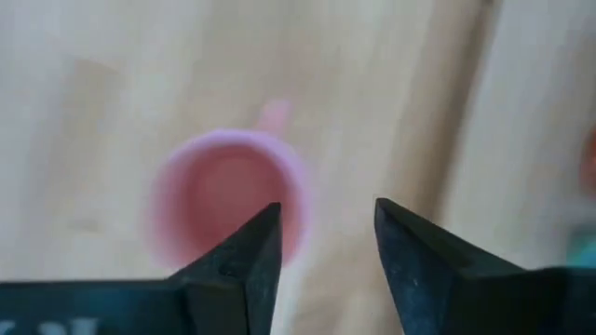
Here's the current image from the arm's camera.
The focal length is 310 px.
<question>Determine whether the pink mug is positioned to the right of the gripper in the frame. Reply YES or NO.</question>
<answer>NO.</answer>
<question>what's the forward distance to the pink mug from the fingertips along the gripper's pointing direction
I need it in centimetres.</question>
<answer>Something like 14.0 cm.</answer>
